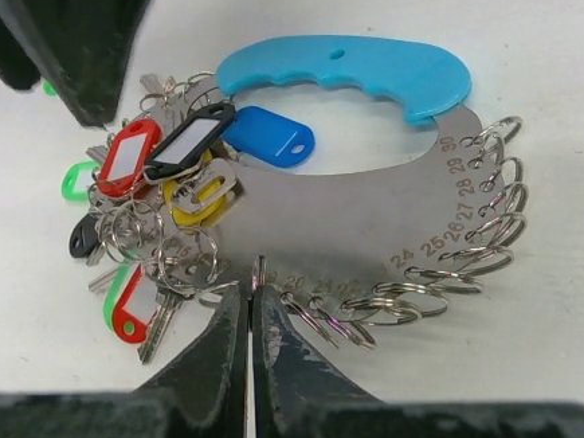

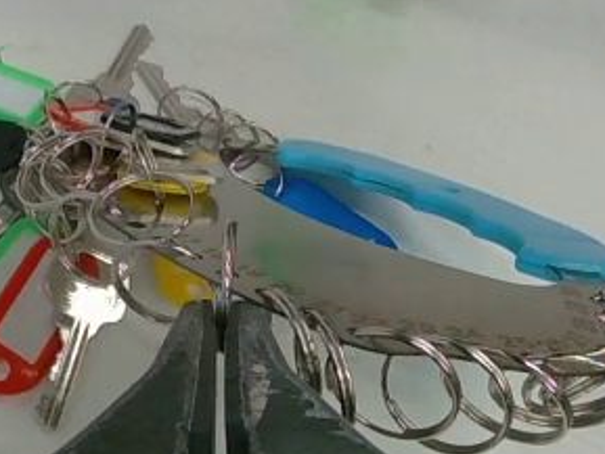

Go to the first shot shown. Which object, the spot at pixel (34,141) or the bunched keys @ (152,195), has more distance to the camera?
The spot at pixel (34,141).
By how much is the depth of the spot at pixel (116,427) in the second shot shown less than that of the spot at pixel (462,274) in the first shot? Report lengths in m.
0.073 metres.
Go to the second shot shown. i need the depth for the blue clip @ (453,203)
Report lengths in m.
0.231 metres.
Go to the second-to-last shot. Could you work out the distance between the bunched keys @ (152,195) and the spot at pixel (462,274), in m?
0.119 metres.
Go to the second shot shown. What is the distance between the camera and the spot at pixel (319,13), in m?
0.312 metres.
